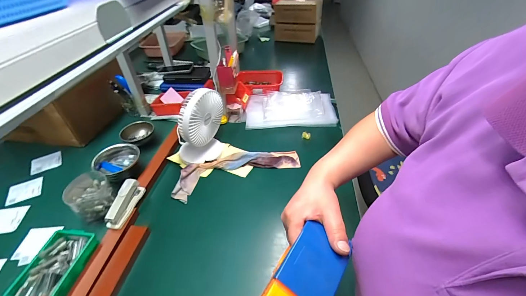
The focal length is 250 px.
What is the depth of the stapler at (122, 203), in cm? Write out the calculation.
Opposite edges: (137, 181), (108, 228)
Real size ≈ 13.8 cm
Size in pixels = √((137 − 108)² + (228 − 181)²) = 55 px
Depth = focal length × real size ÷ size in pixels = 250 × 13.8 ÷ 55 = 62.7 cm
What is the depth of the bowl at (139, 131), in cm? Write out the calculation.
Opposite edges: (119, 133), (153, 133)
Real size ≈ 11.5 cm
Size in pixels = 153 − 119 = 34 px
Depth = focal length × real size ÷ size in pixels = 250 × 11.5 ÷ 34 = 84.6 cm
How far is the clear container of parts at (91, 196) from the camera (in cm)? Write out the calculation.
Opposite edges: (68, 184), (103, 218)
Real size ≈ 12.8 cm
Size in pixels = √((103 − 68)² + (218 − 184)²) = 49 px
Depth = focal length × real size ÷ size in pixels = 250 × 12.8 ÷ 49 = 65.3 cm
